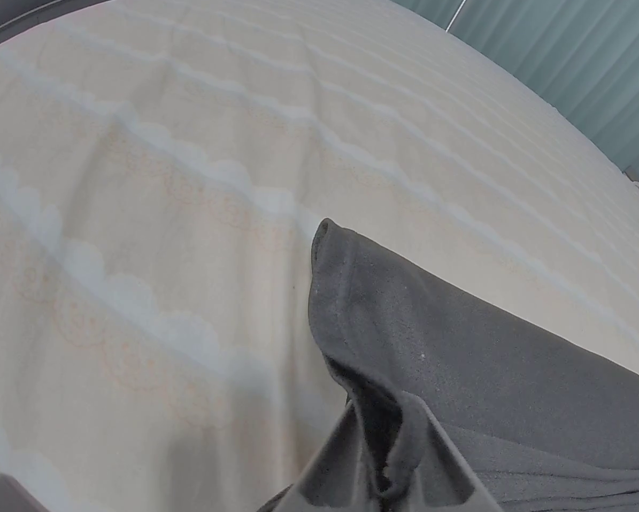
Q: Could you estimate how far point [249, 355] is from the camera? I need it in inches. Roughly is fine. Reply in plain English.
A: Depth: 4 in.
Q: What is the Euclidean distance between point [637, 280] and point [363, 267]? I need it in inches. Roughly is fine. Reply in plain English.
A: Just about 17 in.
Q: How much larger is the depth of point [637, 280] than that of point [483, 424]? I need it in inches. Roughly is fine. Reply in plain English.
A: Just about 5 in.
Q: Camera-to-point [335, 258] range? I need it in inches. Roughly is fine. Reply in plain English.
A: Around 5 in.
